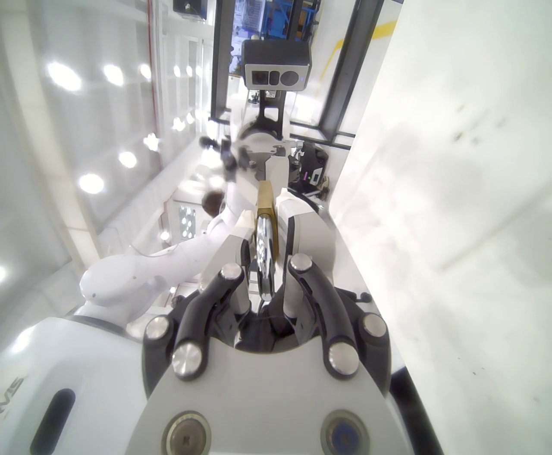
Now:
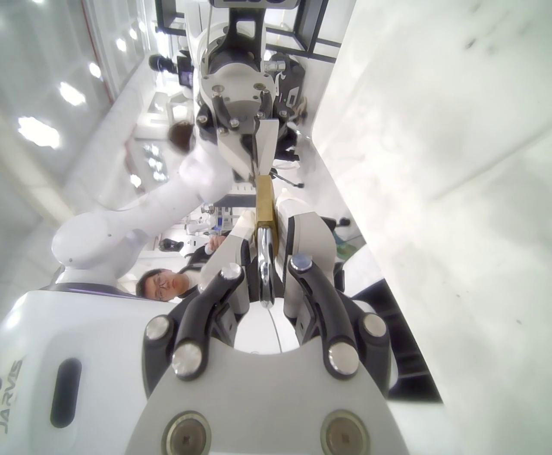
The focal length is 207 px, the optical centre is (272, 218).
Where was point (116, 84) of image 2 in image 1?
[168, 155]
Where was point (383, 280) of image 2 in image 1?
[404, 367]
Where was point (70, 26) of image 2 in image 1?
[141, 108]
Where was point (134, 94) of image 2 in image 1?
[181, 164]
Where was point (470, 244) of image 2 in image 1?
[480, 314]
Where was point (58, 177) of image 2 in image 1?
[97, 224]
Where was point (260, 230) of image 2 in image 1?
moved
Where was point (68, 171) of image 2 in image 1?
[108, 220]
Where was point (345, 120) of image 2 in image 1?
[357, 195]
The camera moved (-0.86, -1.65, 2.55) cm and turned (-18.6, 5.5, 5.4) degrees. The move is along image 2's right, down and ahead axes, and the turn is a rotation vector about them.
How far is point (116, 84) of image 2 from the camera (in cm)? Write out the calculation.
Match in image 1: (168, 155)
Lens distortion: too large to triangulate
Depth by eye ≈ 397.7 cm
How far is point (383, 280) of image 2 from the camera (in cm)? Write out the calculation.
Match in image 1: (404, 367)
Lens distortion: too large to triangulate
Depth by eye ≈ 60.7 cm
